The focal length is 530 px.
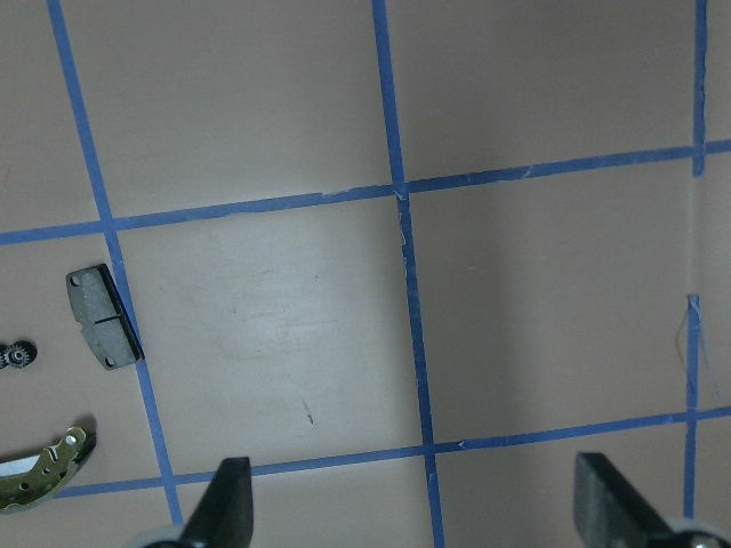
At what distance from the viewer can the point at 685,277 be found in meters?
0.45

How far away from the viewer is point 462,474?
1.617ft

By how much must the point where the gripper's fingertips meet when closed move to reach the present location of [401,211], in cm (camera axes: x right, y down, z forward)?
(1.5, -11.0, 27.4)

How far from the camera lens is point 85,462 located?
0.48 meters

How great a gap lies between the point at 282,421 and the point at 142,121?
278 millimetres

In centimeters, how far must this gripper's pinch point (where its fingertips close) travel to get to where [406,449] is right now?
34.1

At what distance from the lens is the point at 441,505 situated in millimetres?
500

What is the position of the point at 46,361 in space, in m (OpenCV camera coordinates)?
(-0.280, 0.074, 0.459)

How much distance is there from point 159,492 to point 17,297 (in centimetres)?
21.4

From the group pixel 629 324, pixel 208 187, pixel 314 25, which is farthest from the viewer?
pixel 629 324

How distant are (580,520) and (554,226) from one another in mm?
332

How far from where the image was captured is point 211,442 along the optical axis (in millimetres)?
480

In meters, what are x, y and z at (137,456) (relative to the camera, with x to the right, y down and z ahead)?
(-0.210, 0.164, 0.482)

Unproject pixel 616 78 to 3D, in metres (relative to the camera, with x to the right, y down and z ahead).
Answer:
(0.193, -0.155, 0.413)

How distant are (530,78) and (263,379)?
13.12 inches

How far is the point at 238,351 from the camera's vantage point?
46.0cm

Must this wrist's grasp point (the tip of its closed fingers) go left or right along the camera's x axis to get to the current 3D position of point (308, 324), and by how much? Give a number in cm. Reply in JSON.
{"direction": "left", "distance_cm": 6.4}

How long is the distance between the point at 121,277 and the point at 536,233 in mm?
348

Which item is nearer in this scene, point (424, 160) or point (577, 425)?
point (424, 160)

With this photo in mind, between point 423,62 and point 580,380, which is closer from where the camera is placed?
point 423,62

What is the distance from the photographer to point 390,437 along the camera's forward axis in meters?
0.48

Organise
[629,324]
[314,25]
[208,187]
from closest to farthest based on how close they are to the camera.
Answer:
[314,25] < [208,187] < [629,324]

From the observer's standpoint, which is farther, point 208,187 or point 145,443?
point 145,443

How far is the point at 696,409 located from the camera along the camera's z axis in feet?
1.58

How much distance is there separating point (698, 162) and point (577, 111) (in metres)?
0.11

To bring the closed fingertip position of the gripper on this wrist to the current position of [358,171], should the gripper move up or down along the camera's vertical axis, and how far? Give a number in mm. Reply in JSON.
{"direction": "up", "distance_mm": 141}

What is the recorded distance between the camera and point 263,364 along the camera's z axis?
0.46 meters
